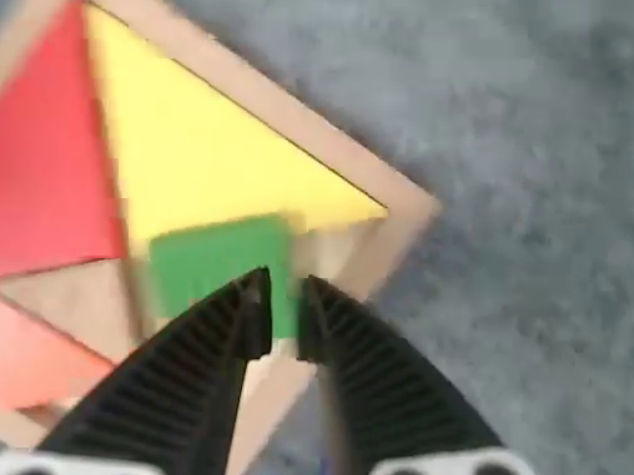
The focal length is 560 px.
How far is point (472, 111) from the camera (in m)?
0.161
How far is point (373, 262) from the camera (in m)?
0.156
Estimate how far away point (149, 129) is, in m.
0.145
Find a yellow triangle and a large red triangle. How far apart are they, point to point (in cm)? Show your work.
Yellow triangle: at (199, 161), depth ≈ 14.7 cm
Large red triangle: at (24, 201), depth ≈ 14.4 cm
Offset across the image ≈ 4.5 cm
Depth offset = 14.7 - 14.4 = 0.3 cm
Straight-line distance = sqrt(offset across the image^2 + depth offset^2) = sqrt(4.5^2 + 0.3^2) = 4.5 cm
